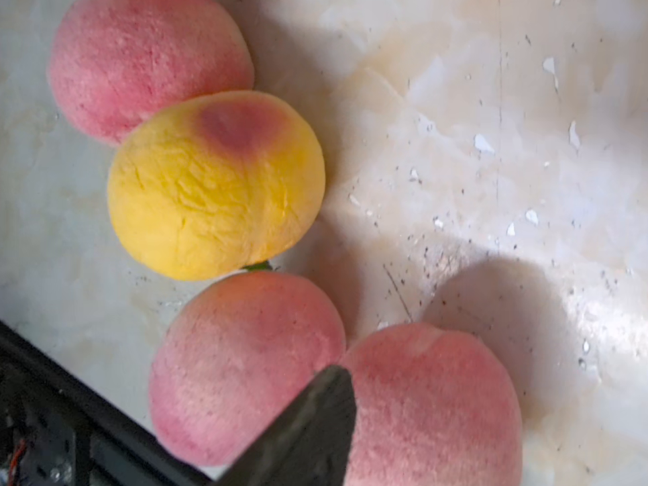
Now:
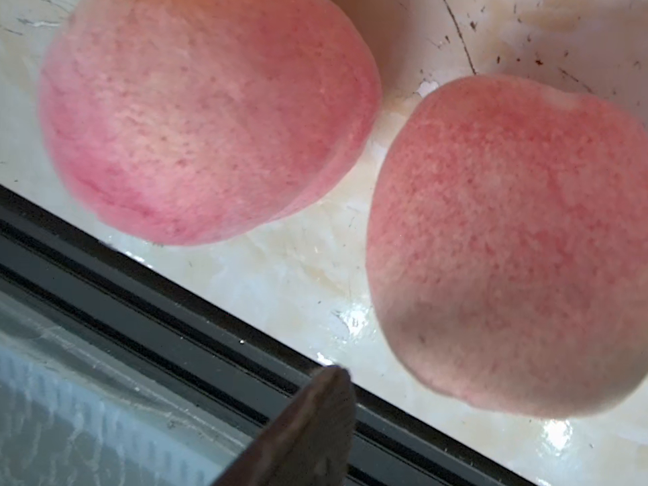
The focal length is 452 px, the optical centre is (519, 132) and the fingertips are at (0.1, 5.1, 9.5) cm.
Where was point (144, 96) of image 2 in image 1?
[194, 375]
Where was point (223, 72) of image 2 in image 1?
[235, 354]
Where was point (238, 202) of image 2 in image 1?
[242, 434]
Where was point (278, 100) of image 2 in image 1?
[265, 365]
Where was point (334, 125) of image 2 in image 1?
[302, 373]
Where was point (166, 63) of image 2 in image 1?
[206, 354]
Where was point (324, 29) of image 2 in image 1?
[298, 311]
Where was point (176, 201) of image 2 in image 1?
[207, 437]
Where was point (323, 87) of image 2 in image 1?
[294, 350]
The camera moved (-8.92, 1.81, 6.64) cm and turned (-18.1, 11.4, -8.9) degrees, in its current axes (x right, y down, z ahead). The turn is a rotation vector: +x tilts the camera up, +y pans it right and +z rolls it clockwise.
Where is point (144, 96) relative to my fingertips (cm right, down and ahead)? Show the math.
Same point in image 1: (194, 375)
Lens distortion: small
Corrected for the turn = (194, 375) rotated by (18.1, -11.4, 8.9) degrees = (51, 178)
Shift in x = 51 - 144 = -93 px
Pixels from centre = 51 - 519 = -468 px
Depth = (focal length * move right - pixels from centre * move ahead) / shift = (452 * (-8.92) - (-468) * 6.64) / (-93) = (-4031.84 - (-3107.52)) / (-93) = -924.32 / (-93) = 9.9 cm
Right of the camera = (x - centre x) * depth / focal length = (144 - 519) * 9.9 / 452 = -8.2 cm
Down from the camera = (y - centre y) * depth / focal length = (96 - 132) * 9.9 / 452 = -0.8 cm
From the fingertips = (right, down, depth) - fingertips = (-8.2, -0.8, 9.9) - (0.1, 5.1, 9.5) = (-8.3, -5.9, 0.4) cm
Is that point where the fingertips would close? no
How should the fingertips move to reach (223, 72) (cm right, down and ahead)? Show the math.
Same point in image 1: (235, 354)
Lens distortion: small
Corrected for the turn = (235, 354) rotated by (18.1, -11.4, 8.9) degrees = (101, 162)
Shift in x = 101 - 223 = -122 px
Pixels from centre = 101 - 519 = -418 px
Depth = (focal length * move right - pixels from centre * move ahead) / shift = (452 * (-8.92) - (-418) * 6.64) / (-122) = (-4031.84 - (-2775.52)) / (-122) = -1256.32 / (-122) = 10.3 cm
Right of the camera ~ -6.8 cm
Down from the camera ~ -1.2 cm
From the fingertips = (right, down, depth) - fingertips = (-6.8, -1.2, 10.3) - (0.1, 5.1, 9.5) = (-6.9, -6.3, 0.8) cm
Is that point where the fingertips would close? no
